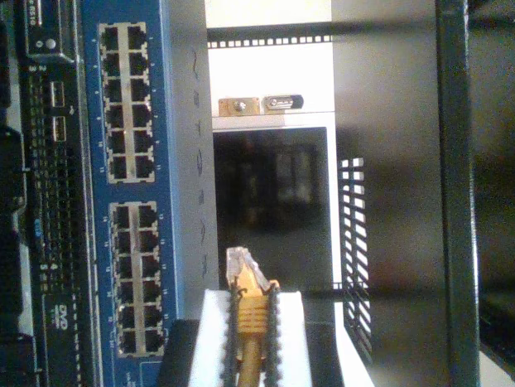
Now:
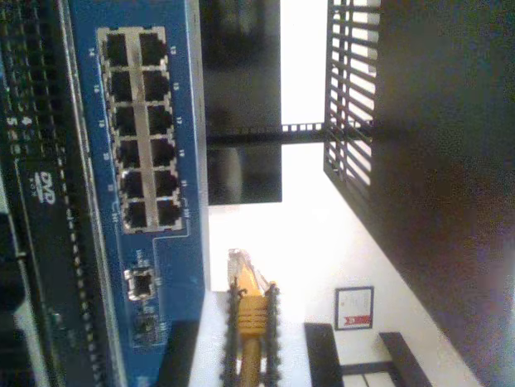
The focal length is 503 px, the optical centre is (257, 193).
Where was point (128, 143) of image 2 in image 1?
[126, 284]
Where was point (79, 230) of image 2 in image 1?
[83, 352]
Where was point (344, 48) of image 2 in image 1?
[352, 216]
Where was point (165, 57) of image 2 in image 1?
[155, 222]
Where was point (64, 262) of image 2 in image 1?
[69, 378]
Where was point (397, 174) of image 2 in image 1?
[387, 325]
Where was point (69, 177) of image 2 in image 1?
[79, 309]
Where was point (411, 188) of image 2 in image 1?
[395, 337]
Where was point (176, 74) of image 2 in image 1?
[163, 233]
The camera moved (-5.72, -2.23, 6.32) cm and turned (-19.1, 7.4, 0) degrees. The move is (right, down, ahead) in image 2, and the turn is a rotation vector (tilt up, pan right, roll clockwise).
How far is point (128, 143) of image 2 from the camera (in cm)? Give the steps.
Match in image 1: (126, 284)
Lens distortion: small
With the camera's turn undone = (126, 284) rotated by (19.1, -7.4, 0) degrees = (54, 115)
Parallax in x = 54 - 128 = -74 px
Pixels from centre = 54 - 257 = -203 px
Depth = (focal length * move right - pixels from centre * move ahead) / parallax = (503 * (-5.72) - (-203) * 6.32) / (-74) = (-2877.16 - (-1282.96)) / (-74) = -1594.2 / (-74) = 21.5 cm
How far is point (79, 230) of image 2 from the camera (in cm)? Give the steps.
Match in image 1: (83, 352)
Lens distortion: small
With the camera's turn undone = (83, 352) rotated by (19.1, -7.4, 0) degrees = (17, 183)
Parallax in x = 17 - 79 = -62 px
Pixels from centre = 17 - 257 = -240 px
Depth = (focal length * move right - pixels from centre * move ahead) / parallax = (503 * (-5.72) - (-240) * 6.32) / (-62) = (-2877.16 - (-1516.8)) / (-62) = -1360.36 / (-62) = 21.9 cm
